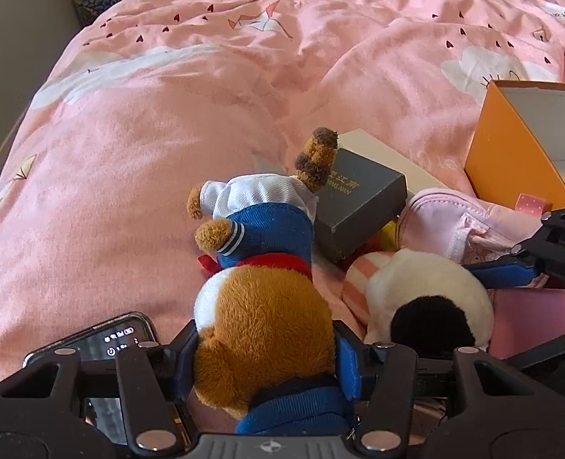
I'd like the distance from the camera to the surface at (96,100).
Roughly 275 mm from the viewpoint.
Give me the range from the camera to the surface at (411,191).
About 317 mm from the camera.
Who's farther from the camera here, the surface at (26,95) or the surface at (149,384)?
The surface at (26,95), it's more distant.
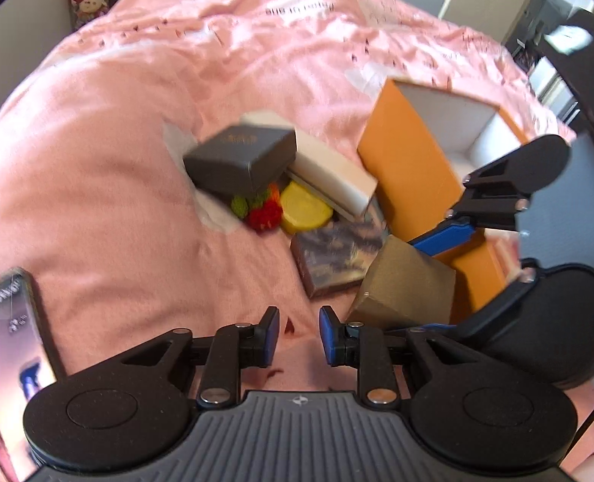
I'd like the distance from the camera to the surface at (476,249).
Roughly 176 mm from the viewpoint.
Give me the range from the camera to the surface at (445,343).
About 80 mm from the camera.
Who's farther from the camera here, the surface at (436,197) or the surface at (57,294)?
The surface at (436,197), it's more distant.
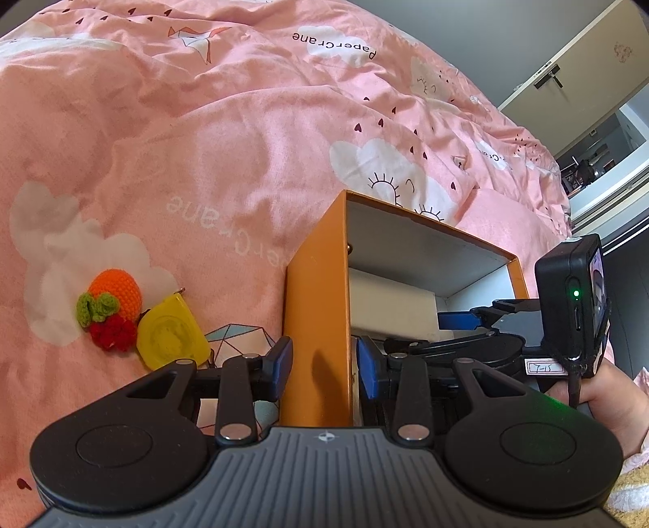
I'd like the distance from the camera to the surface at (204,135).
Roughly 256 mm from the viewpoint.
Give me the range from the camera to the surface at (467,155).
About 587 mm from the camera.
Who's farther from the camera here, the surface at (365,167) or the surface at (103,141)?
The surface at (365,167), it's more distant.
